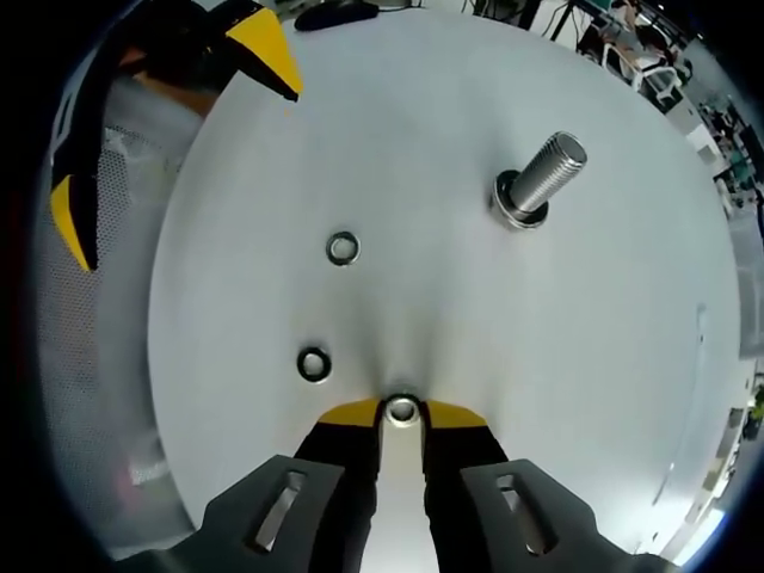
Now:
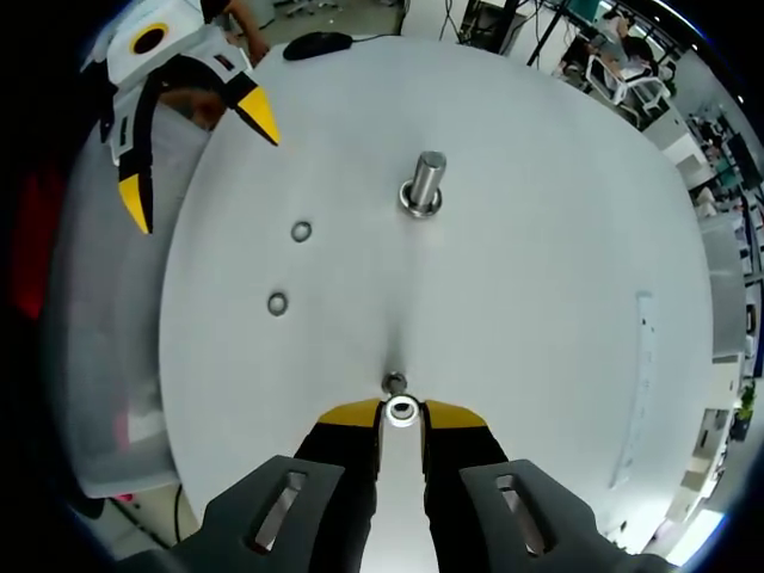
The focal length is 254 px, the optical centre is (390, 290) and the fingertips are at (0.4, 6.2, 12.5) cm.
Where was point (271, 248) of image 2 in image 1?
[299, 262]
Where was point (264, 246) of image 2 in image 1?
[289, 259]
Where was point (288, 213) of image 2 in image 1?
[321, 217]
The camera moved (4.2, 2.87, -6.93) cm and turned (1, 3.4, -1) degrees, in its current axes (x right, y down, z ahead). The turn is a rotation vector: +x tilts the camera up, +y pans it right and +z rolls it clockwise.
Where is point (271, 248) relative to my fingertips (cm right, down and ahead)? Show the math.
Same point in image 1: (299, 262)
Lens distortion: too large to triangulate
Estimated depth ≈ 19.9 cm
Right of the camera ≈ -10.2 cm
Down from the camera ≈ -3.6 cm
From the fingertips = (right, down, depth) − fingertips = (-10.2, -3.6, 19.9) − (0.4, 6.2, 12.5) = (-10.6, -9.8, 7.4) cm
Between the fingers? no
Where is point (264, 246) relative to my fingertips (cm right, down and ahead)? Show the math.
Same point in image 1: (289, 259)
Lens distortion: too large to triangulate
Estimated depth ≈ 19.9 cm
Right of the camera ≈ -10.9 cm
Down from the camera ≈ -3.9 cm
From the fingertips = (right, down, depth) − fingertips = (-10.9, -3.9, 19.9) − (0.4, 6.2, 12.5) = (-11.3, -10.1, 7.4) cm
Between the fingers? no
